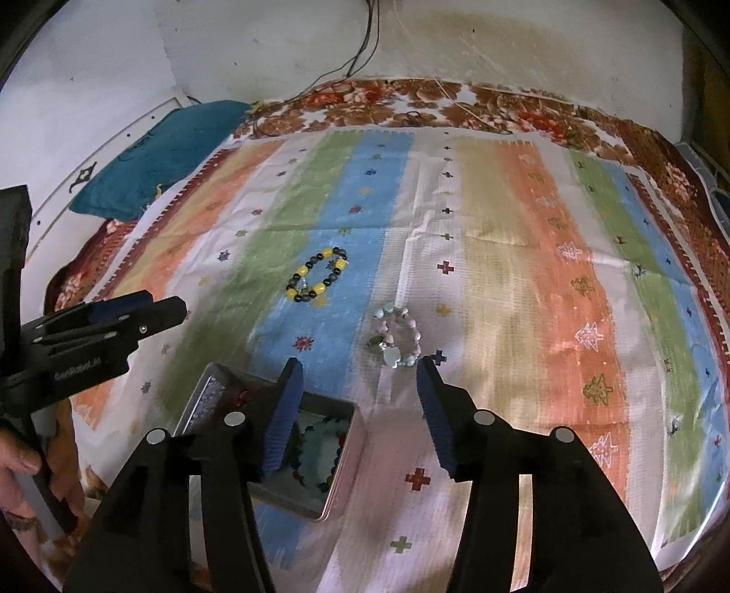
Of the spot at (292, 355) and the spot at (362, 428), the lower depth value goes to the spot at (362, 428).
Of the spot at (533, 355) and the spot at (297, 275), the lower depth value goes to the spot at (533, 355).
Of the spot at (230, 325) and the spot at (434, 221), the lower depth value goes to the spot at (230, 325).
The spot at (263, 292) lies at roughly thirty-four centimetres from the camera.
distance from the spot at (230, 325) to the spot at (533, 355) is roughly thirty-four centimetres
